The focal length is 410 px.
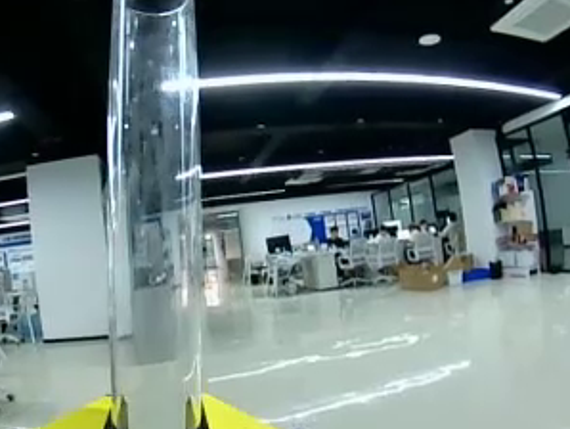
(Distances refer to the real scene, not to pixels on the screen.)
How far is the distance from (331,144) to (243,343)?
3.170m

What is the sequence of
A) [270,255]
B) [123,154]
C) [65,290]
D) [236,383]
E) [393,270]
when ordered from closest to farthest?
[123,154], [236,383], [65,290], [270,255], [393,270]

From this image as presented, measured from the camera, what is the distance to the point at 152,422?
0.276ft

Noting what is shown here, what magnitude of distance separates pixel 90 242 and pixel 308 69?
3191 mm

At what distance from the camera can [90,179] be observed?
4524mm

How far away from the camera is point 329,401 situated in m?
2.425

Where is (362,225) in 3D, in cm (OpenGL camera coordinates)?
(122.0, -14.5, -626.3)

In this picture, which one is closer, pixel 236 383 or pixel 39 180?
pixel 236 383

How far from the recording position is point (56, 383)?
2764 millimetres

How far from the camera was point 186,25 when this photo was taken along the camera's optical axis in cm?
9.8

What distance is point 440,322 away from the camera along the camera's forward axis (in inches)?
158.31

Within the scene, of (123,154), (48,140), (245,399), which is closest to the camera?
(123,154)

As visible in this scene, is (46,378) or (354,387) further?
(46,378)

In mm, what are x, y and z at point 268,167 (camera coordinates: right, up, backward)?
(-212, 642, -5567)

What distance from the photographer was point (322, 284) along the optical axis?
6171mm

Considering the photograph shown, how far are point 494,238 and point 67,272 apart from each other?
20.082 feet

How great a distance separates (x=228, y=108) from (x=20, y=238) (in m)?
3.270

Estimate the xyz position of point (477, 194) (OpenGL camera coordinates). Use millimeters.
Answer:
(3169, 378, -6055)

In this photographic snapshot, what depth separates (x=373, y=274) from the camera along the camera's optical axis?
6.317 meters

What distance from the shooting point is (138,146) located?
0.090 metres

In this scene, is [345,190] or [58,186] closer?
[58,186]

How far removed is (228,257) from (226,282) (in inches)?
14.38

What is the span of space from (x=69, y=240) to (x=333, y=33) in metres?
3.765
